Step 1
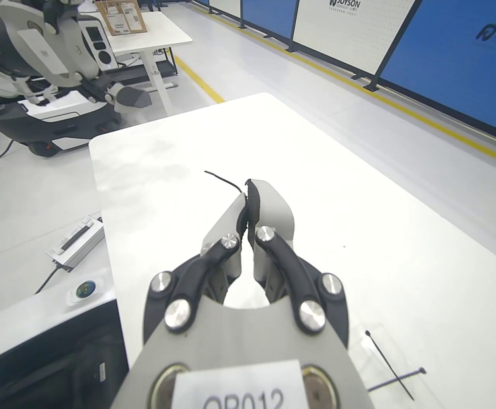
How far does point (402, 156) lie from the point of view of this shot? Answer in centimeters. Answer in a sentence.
It's about 134.6 centimeters away.
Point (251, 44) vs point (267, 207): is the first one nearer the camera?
no
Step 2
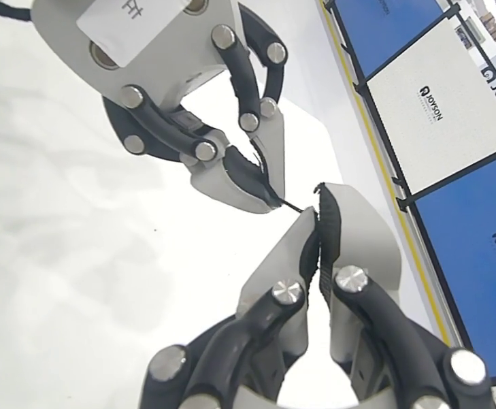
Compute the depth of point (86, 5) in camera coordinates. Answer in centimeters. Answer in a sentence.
It's 13.5 centimeters away.
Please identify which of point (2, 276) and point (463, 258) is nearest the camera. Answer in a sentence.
The nearer one is point (2, 276).
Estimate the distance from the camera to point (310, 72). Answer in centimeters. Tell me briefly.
Close to 208.7 centimeters.
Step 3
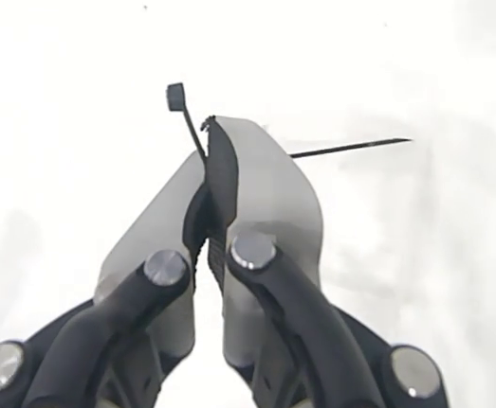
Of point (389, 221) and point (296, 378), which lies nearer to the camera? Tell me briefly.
Point (296, 378).
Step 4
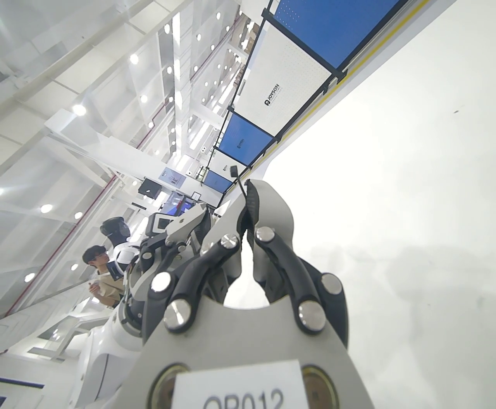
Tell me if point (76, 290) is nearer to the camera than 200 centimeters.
no
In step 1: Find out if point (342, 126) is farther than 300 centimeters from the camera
no
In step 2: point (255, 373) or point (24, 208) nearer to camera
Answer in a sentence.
Point (255, 373) is closer to the camera.
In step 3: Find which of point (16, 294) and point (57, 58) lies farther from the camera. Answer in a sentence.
Point (16, 294) is the farther one.
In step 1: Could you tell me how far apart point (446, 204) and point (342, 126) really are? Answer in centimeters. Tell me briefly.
Around 93.0 centimeters, point to point.
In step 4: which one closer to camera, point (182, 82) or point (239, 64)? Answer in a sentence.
It's point (182, 82).
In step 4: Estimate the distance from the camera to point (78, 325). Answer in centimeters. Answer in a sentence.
I'd say 415.9 centimeters.
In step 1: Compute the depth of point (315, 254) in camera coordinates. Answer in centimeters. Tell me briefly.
Roughly 31.3 centimeters.
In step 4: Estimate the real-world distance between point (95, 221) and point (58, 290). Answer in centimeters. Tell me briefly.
Roughly 201.5 centimeters in a straight line.
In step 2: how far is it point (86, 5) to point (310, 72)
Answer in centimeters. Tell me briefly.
Roughly 218.5 centimeters.
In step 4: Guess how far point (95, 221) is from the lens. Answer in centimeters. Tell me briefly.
Approximately 422.3 centimeters.
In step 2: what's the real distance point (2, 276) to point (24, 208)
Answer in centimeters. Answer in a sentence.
It comes to 5.4 centimeters.
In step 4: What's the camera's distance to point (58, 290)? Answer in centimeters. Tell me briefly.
Around 427.5 centimeters.
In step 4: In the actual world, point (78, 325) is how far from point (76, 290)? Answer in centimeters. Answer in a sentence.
The distance is about 86.3 centimeters.
